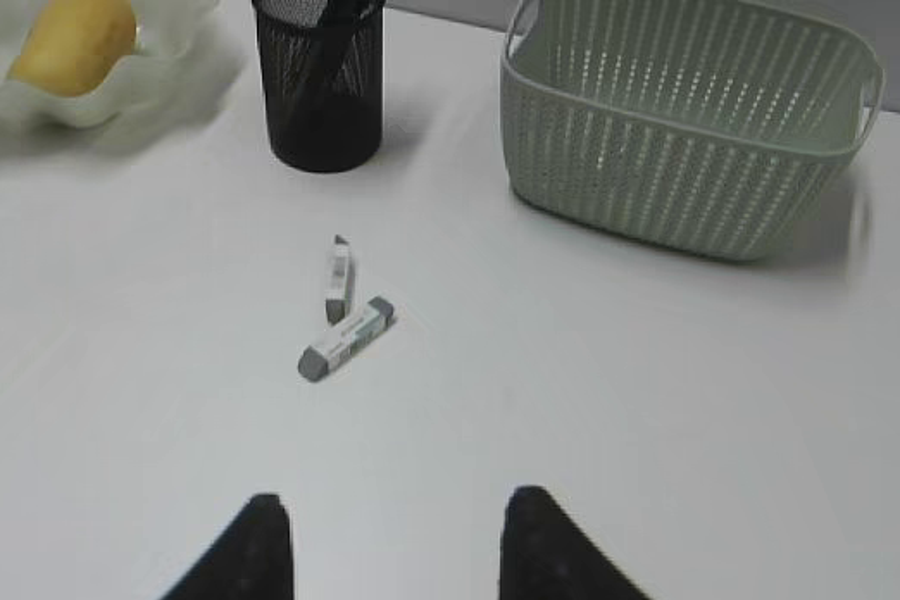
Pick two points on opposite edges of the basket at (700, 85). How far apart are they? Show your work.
Physical size ≈ 18.6 cm
Opposite edges: (502, 77), (852, 157)
Apparent size = √((852 - 502)² + (157 - 77)²) = 359 px
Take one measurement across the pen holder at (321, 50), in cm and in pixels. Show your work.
Physical size ≈ 7.4 cm
Opposite edges: (264, 86), (381, 86)
Apparent size = 381 - 264 = 117 px
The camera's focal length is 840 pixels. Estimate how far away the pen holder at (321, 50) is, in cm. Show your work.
Distance from the camera = focal length · physical size / apparent size = 840 · 7.4 / 117 = 53.1 cm
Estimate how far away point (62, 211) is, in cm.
51.8
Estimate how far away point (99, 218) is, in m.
0.515
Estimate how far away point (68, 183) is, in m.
0.534
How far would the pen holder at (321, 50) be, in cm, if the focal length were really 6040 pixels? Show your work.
Distance from the camera = focal length · physical size / apparent size = 6040 · 7.4 / 117 = 382.0 cm
